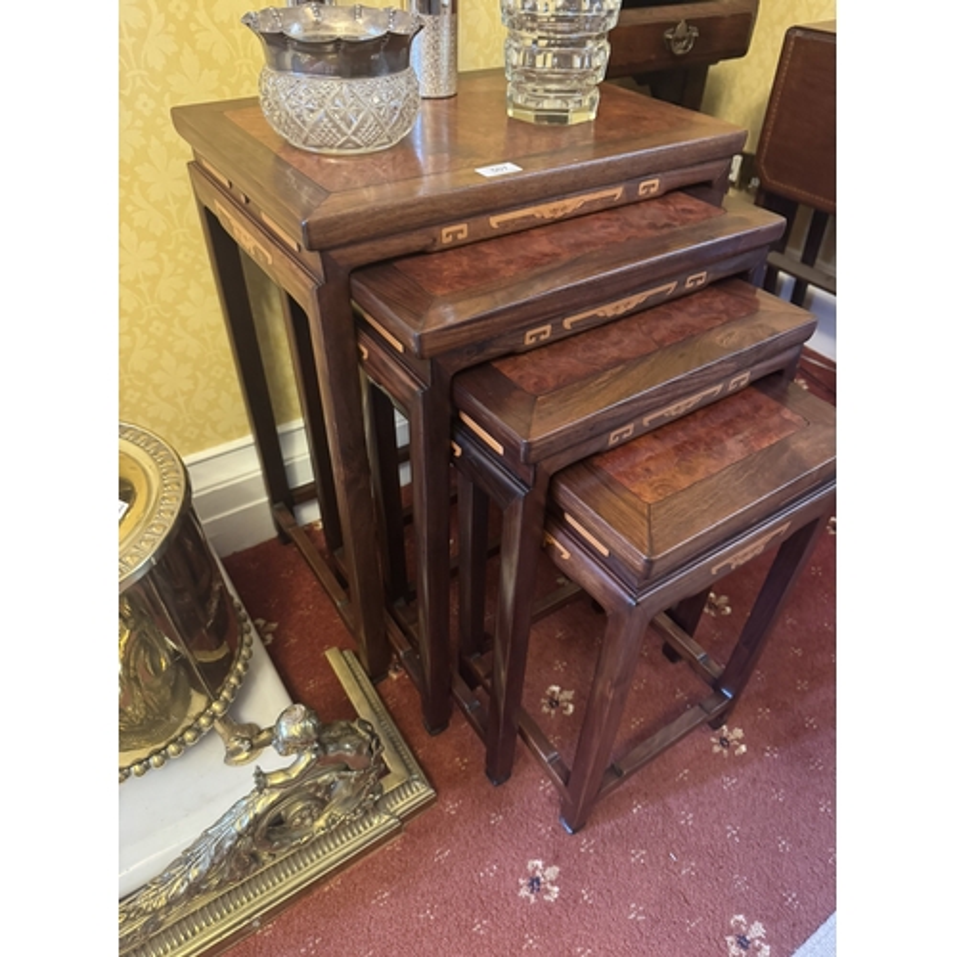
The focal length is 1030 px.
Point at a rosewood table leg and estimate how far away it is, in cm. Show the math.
Pixel: (349, 462)
Opposite edges: (326, 259), (376, 676)
Span in the image = sqrt((376 - 326)^2 + (676 - 259)^2) = 420 px
True span ≈ 43.3 cm
Distance from the camera = focal length * true span / span in the image = 1030 * 43.3 / 420 = 106.2 cm
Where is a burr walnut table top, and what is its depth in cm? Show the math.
Pixel: (443, 161)
Opposite edges: (207, 167), (741, 138)
Span in the image = sqrt((741 - 207)^2 + (167 - 138)^2) = 535 px
True span ≈ 52.9 cm
Distance from the camera = focal length * true span / span in the image = 1030 * 52.9 / 535 = 101.8 cm
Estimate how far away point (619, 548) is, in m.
0.894
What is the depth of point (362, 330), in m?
1.015
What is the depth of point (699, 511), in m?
0.912
